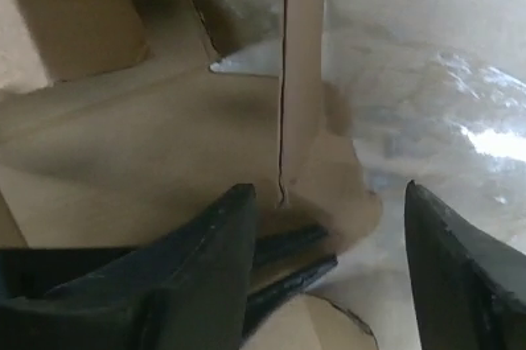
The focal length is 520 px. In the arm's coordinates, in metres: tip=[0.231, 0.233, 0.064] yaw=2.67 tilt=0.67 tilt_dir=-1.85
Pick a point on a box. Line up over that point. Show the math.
Box: pixel (105, 157)
Spot straight below the gripper: (348, 147)
Offset right in the picture ≈ -0.101 m
Offset up in the picture ≈ -0.007 m
Picture right, in the arm's axes = (cos(yaw), sin(yaw)) = (cos(2.67), sin(2.67)) = (-0.891, 0.454)
Picture up, in the arm's axes = (-sin(yaw), cos(yaw)) = (-0.454, -0.891)
Move = offset right × picture right + offset up × picture up = -0.101 × (-0.891, 0.454) + (-0.007) × (-0.454, -0.891) = (0.093, -0.040) m
New position = tip + move = (0.231, 0.233) + (0.093, -0.040) = (0.324, 0.193) m
Distance to move = √(0.093² + (-0.040)²) = 0.101 m
Lined up to begin with (within 0.02 m)? 0.101 ≥ 0.02, so no
